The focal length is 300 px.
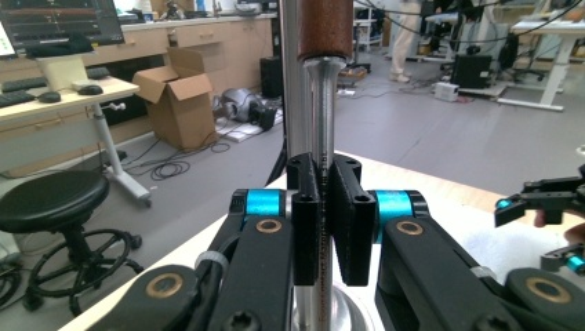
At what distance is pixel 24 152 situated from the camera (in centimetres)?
144.8

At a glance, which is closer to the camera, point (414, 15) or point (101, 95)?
point (101, 95)

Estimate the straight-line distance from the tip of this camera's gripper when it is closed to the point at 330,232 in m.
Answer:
0.023

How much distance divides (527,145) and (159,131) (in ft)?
8.963

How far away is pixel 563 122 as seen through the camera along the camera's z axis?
2.474 metres

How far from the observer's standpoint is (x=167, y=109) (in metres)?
2.044

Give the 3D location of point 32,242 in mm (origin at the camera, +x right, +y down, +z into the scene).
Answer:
(-1214, 356, 1386)

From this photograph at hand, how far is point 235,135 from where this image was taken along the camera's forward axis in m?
2.338

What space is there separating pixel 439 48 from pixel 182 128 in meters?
4.454

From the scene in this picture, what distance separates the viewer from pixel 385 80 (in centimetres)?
384.2

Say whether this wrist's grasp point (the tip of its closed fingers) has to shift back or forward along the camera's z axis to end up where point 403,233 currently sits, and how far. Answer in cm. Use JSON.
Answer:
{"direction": "back", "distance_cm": 4.6}

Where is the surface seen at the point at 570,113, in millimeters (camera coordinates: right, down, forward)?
(2457, -459, 2630)

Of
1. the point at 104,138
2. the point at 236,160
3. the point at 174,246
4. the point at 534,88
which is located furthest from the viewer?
the point at 534,88

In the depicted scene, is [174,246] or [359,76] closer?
[174,246]

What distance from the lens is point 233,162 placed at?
6.643 feet

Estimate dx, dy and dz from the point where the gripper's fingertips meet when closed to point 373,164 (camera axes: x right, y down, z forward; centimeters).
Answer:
(17.3, -0.9, 56.7)

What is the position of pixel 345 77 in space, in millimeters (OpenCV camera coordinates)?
(664, -1102, 3758)

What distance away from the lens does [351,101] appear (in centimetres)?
314.5

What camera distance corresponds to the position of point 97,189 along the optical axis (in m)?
0.981

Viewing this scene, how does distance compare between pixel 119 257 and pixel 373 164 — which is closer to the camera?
pixel 373 164

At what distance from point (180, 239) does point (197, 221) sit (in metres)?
0.134

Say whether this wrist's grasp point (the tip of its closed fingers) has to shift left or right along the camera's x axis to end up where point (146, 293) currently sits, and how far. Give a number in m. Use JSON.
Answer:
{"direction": "left", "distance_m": 0.035}

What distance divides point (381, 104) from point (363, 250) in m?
3.141

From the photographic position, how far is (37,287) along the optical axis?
103.1 cm

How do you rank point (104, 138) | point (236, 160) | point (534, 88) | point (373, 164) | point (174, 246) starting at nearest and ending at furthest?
point (373, 164)
point (174, 246)
point (104, 138)
point (236, 160)
point (534, 88)

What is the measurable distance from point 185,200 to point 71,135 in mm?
686

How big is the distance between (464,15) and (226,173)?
11.199ft
